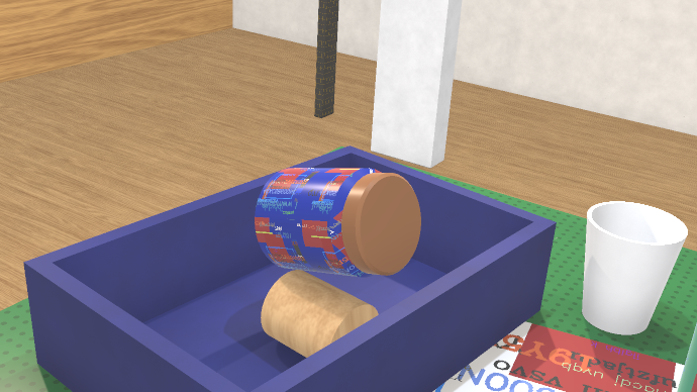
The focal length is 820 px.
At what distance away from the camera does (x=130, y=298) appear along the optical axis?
0.555m

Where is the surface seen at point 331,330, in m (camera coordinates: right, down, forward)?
(-0.010, 0.083, 0.503)

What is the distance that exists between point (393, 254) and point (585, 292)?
7.18 inches

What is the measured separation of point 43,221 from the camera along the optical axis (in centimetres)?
214.9

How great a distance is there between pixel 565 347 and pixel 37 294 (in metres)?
0.355

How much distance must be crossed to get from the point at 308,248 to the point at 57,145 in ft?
7.592

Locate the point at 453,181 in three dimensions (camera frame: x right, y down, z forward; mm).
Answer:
(108, -15, 838)

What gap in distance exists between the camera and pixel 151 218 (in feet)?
1.832

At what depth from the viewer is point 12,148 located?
8.510 ft

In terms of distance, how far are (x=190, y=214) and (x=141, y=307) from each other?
0.237 ft

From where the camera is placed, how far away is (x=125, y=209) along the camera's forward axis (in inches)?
88.20

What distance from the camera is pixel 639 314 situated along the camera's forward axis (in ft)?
1.922

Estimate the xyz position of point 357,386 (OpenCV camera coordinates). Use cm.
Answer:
(0.5, 10.5, 44.8)

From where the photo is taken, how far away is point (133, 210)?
2237 millimetres

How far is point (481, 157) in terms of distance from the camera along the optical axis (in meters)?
2.747

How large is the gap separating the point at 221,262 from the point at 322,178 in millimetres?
138

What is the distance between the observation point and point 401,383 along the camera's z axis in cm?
48.6
